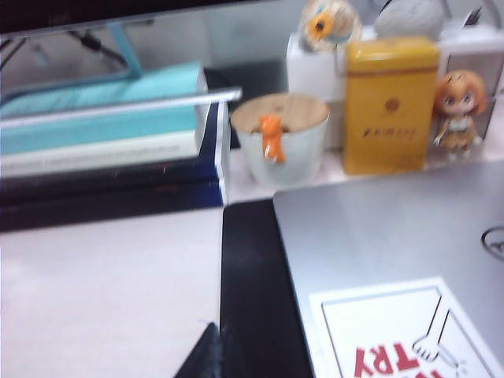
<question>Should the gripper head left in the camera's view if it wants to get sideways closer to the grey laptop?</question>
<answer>no</answer>
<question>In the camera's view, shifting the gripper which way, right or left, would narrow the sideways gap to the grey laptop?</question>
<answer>right</answer>
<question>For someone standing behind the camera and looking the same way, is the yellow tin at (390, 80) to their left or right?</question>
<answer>right</answer>
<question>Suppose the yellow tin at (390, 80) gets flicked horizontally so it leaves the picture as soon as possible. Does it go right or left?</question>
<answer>right</answer>
